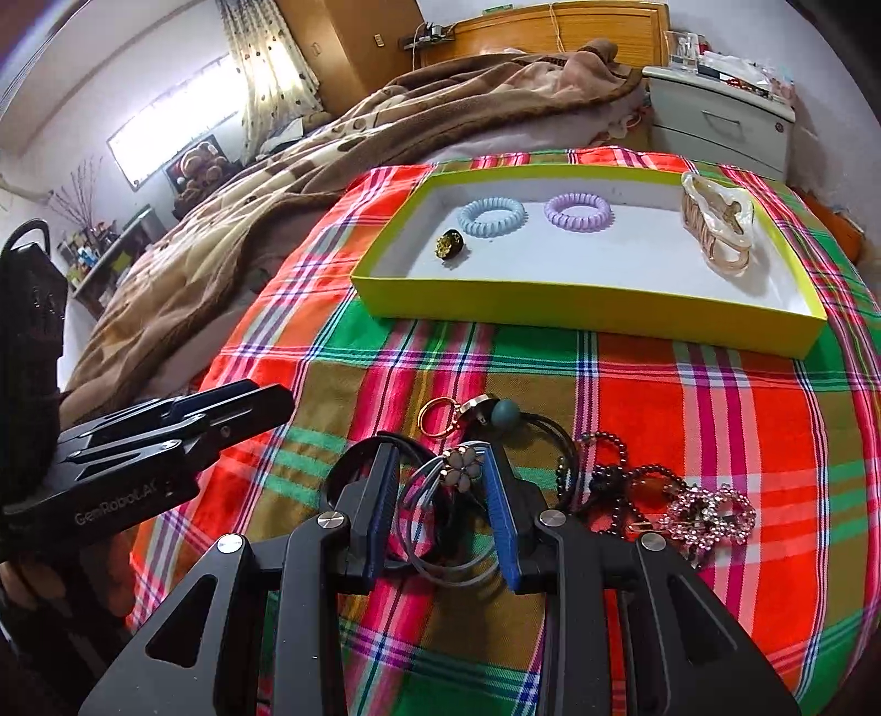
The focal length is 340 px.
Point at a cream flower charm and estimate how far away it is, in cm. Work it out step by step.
Location: (463, 468)
Endpoints: (459, 490), (464, 445)
Span in pixels = sqrt((464 - 459)^2 + (490 - 445)^2) = 45 px
True span: about 1.6 cm
Depth = focal length * true span / span in pixels = 340 * 1.6 / 45 = 12.1 cm
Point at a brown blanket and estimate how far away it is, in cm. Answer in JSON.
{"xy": [181, 282], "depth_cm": 57.5}
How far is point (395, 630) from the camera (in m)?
0.103
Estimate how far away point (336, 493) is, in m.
0.142
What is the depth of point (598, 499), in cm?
10.9
